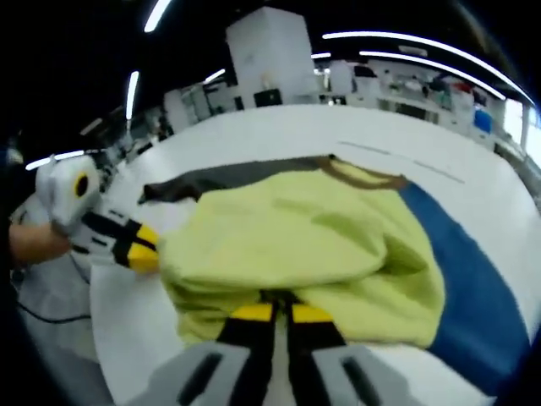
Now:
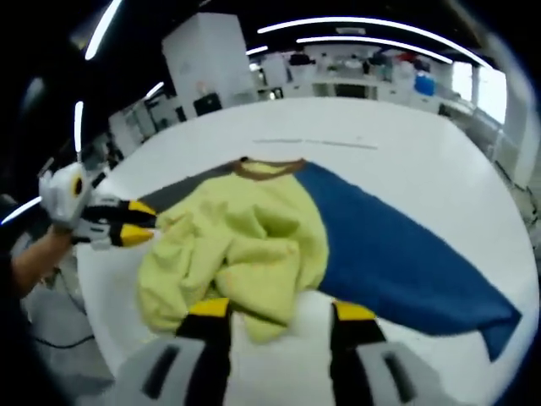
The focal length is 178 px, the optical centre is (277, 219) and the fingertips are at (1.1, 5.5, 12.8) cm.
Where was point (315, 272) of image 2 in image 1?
[427, 325]
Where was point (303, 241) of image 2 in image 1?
[415, 279]
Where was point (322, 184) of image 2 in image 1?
[428, 212]
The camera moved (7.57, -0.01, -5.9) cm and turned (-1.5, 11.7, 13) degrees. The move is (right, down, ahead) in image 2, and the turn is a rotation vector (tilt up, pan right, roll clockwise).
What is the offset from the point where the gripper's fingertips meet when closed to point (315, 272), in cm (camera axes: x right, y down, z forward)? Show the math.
Match in image 1: (427, 325)
Lens distortion: too large to triangulate
Depth by eye ≈ 15.7 cm
Right of the camera ≈ 3.5 cm
Down from the camera ≈ 4.9 cm
From the fingertips = (right, down, depth) - fingertips = (3.5, 4.9, 15.7) - (1.1, 5.5, 12.8) = (2.4, -0.6, 2.9) cm
Would closing now pinch that exact spot? no
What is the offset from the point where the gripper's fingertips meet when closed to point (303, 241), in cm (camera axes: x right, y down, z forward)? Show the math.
Match in image 1: (415, 279)
Lens distortion: too large to triangulate
Depth by eye ≈ 18.0 cm
Right of the camera = (x - centre x) × depth / focal length = (303 - 277) × 18.0 / 178 = 2.6 cm
Down from the camera = (y - centre y) × depth / focal length = (241 - 219) × 18.0 / 178 = 2.2 cm
From the fingertips = (right, down, depth) - fingertips = (2.6, 2.2, 18.0) - (1.1, 5.5, 12.8) = (1.5, -3.3, 5.2) cm
Would closing now pinch that exact spot? no
